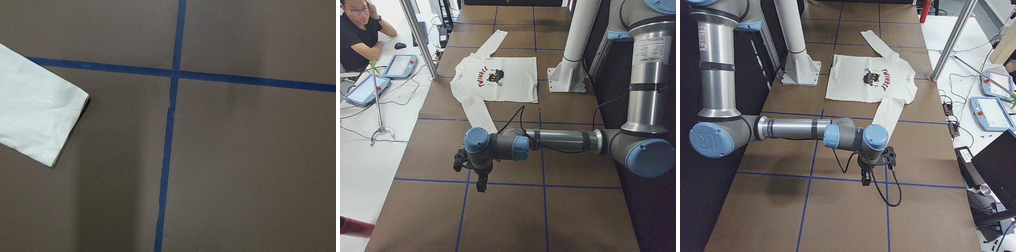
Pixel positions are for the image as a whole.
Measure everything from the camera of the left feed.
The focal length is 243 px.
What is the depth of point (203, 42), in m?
0.318
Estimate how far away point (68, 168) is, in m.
0.339
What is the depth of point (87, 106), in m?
0.332
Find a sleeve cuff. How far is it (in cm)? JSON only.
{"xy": [37, 120], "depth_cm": 33.3}
